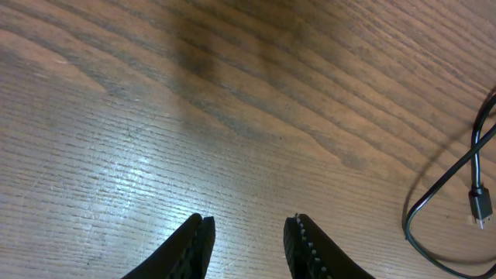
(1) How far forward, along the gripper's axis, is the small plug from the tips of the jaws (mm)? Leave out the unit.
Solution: 107
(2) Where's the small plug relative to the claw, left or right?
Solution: right
